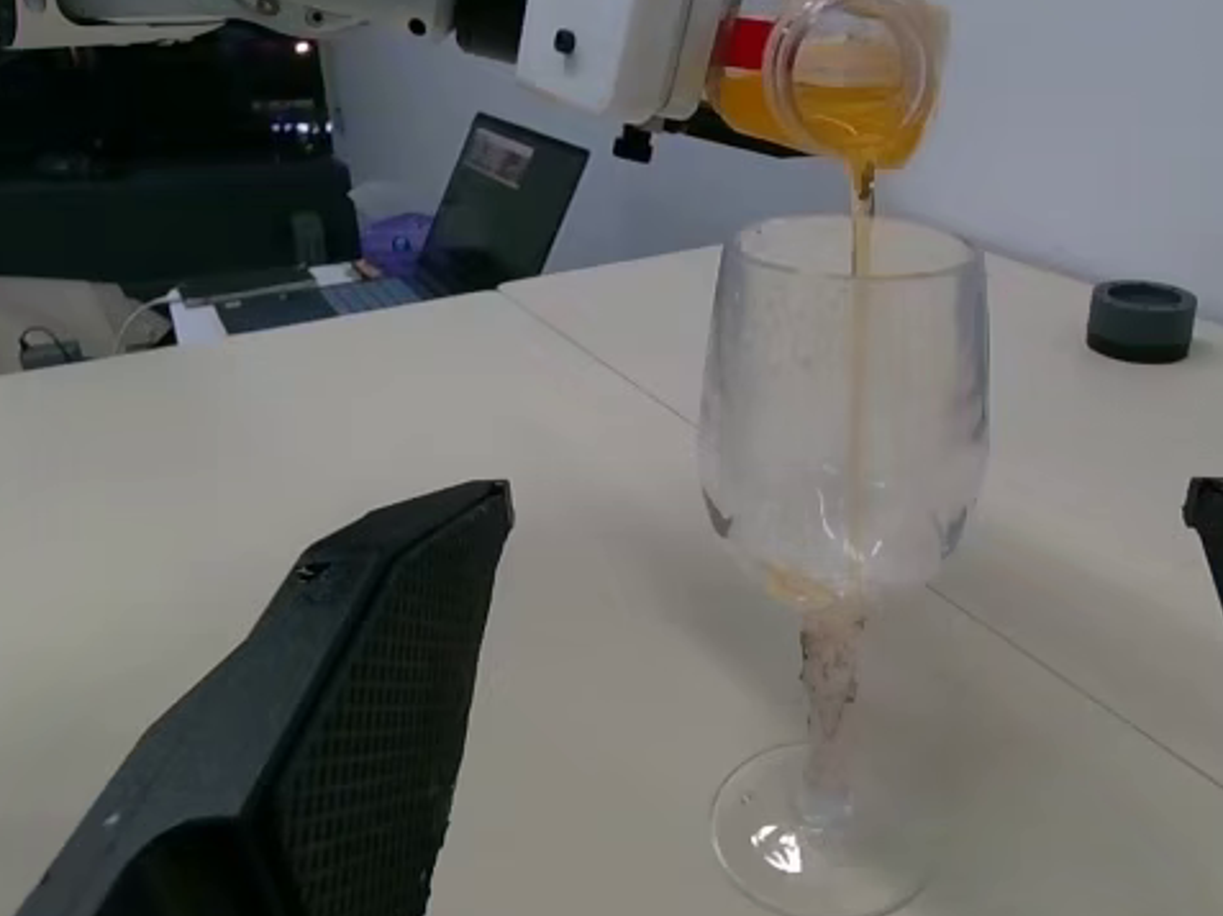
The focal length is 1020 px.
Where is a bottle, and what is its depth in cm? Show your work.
Location: (826, 57)
Endpoints: (719, 29), (937, 95)
Span in the image = sqrt((937 - 719)^2 + (95 - 29)^2) = 228 px
Physical span ≈ 5.5 cm
Distance = focal length * physical span / span in the image = 1020 * 5.5 / 228 = 24.6 cm
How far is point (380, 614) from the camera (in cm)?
7.0
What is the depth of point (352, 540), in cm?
7.7
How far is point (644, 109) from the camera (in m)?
0.243
